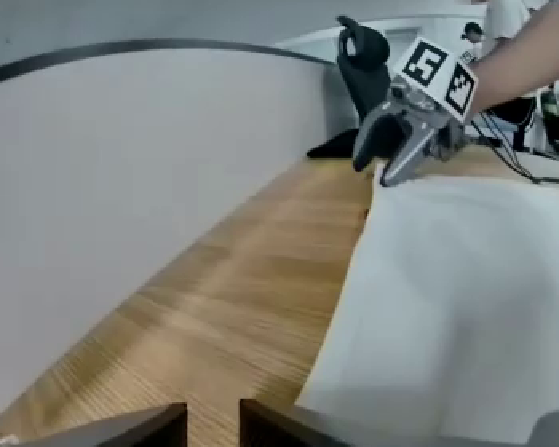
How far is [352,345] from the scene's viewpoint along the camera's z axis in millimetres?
135

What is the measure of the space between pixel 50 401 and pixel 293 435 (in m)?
0.20

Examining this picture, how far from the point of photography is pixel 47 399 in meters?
0.10

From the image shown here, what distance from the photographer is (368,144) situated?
37.7 cm

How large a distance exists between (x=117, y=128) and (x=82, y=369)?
9.07 inches

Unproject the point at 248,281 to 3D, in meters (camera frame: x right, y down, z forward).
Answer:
(-0.027, 0.052, 0.215)

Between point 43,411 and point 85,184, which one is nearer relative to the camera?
point 43,411

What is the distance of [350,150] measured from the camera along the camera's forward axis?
0.57 meters

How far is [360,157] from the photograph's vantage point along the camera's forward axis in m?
0.38

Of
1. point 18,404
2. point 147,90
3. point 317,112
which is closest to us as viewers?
point 18,404

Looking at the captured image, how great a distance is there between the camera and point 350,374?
0.387 feet

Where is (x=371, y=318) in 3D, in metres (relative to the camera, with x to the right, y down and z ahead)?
(0.061, 0.057, 0.148)

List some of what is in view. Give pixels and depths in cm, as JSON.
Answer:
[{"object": "curved pale grey wall", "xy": [7, 203], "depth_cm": 11.2}]

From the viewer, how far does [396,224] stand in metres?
0.25

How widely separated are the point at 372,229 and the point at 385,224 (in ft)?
0.05

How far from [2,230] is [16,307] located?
6.5 cm

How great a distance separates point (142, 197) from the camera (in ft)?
0.76

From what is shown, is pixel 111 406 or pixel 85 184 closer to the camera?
pixel 111 406
